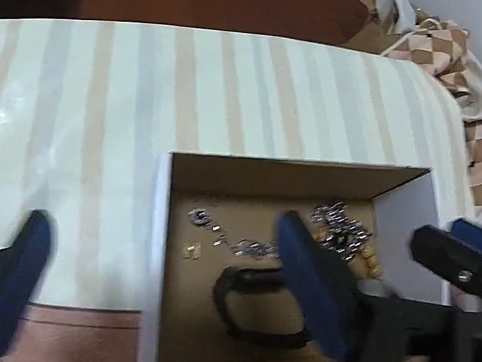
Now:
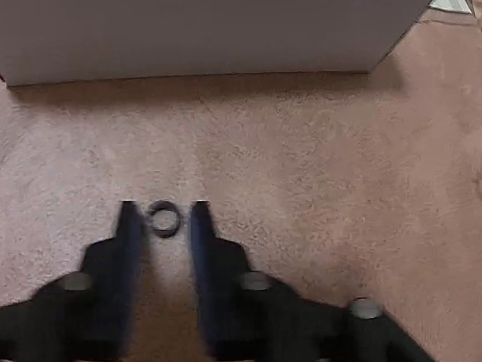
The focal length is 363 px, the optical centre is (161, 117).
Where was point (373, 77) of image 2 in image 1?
hidden
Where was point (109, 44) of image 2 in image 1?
out of view
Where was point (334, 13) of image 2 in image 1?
out of view
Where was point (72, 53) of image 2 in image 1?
out of view
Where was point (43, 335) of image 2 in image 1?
on the gripper
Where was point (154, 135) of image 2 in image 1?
out of view
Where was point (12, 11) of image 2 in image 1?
out of view
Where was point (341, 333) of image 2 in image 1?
on the gripper
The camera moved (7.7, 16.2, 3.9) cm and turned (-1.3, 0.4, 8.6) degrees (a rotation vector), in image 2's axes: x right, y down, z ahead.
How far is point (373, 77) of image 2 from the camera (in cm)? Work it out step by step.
Match in image 1: hidden, so can't triangulate
Depth ≈ 16.3 cm
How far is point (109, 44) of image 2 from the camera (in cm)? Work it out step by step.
Match in image 1: out of view, so can't triangulate
Depth ≈ 12.9 cm
